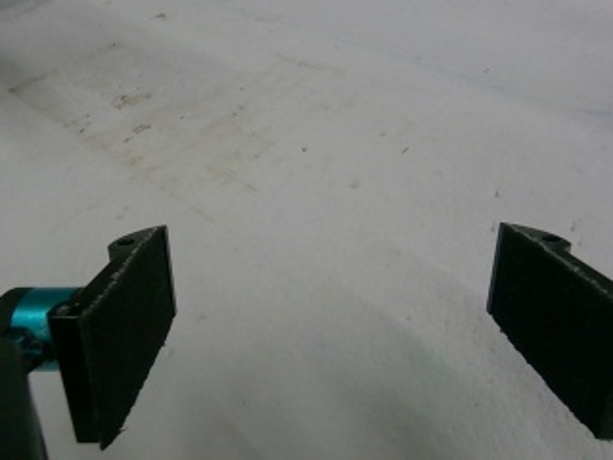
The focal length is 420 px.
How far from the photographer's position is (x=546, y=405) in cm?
11.5

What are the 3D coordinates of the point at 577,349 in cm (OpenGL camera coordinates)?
(4.7, -2.1, -7.4)

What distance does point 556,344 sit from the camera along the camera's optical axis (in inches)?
3.13

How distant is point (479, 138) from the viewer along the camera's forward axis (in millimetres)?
192

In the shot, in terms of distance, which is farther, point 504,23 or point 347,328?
point 504,23

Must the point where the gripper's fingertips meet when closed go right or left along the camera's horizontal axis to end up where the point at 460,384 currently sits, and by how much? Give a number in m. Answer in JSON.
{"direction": "right", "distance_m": 0.040}

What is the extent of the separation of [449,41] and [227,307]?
0.711ft

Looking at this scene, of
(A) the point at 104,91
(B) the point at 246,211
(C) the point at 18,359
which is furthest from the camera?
(A) the point at 104,91

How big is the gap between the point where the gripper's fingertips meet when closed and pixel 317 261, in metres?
0.034

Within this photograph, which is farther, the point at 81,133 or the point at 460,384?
the point at 81,133

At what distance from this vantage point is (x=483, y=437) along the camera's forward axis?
0.356 ft

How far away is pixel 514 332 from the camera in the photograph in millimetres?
92

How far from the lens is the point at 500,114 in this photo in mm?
205

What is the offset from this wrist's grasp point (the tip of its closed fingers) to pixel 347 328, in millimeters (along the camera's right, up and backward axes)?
(9, -22, -17)

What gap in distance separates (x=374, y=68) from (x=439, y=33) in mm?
62

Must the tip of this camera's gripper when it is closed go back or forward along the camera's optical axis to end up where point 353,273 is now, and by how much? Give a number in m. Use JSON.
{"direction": "forward", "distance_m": 0.031}

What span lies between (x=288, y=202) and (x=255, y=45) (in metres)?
0.140

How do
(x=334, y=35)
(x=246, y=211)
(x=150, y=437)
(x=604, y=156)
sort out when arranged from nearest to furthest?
(x=150, y=437)
(x=246, y=211)
(x=604, y=156)
(x=334, y=35)

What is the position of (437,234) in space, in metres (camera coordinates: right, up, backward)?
(0.048, -0.002, -0.155)

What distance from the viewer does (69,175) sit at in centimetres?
17.8

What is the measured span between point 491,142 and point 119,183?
16.5 cm

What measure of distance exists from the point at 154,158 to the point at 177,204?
0.034 meters

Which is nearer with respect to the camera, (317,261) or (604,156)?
(317,261)

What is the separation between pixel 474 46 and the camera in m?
0.251

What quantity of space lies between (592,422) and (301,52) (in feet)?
0.756

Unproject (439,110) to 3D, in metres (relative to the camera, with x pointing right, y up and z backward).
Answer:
(0.065, 0.059, -0.207)

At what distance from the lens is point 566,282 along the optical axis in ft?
0.253
